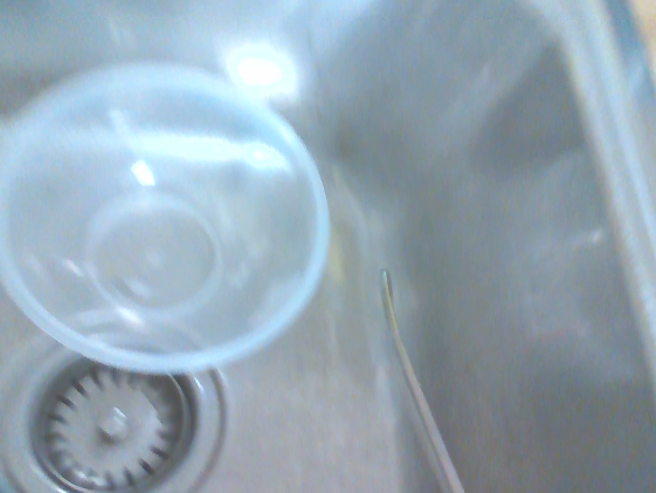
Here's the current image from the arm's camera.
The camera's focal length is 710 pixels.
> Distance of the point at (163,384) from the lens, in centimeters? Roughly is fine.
Close to 40 cm.
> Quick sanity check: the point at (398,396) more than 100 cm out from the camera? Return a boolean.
False
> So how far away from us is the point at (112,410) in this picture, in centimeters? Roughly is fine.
Roughly 39 cm.
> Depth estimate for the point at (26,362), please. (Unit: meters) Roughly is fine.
0.38 m, roughly.
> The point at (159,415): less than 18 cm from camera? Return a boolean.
False
